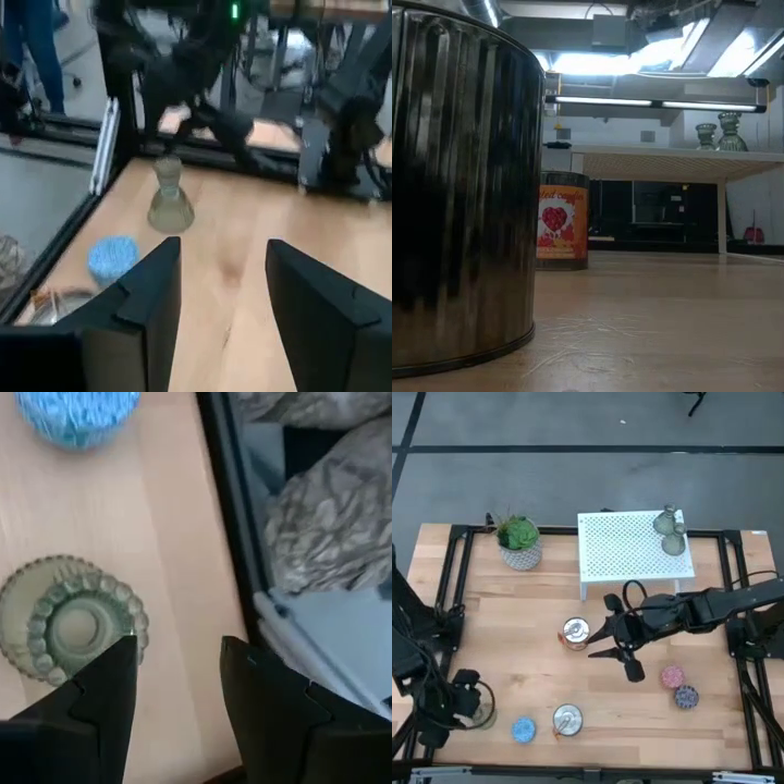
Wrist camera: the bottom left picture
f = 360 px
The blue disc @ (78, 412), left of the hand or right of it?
left
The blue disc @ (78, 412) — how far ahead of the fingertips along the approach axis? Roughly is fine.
roughly 9 centimeters
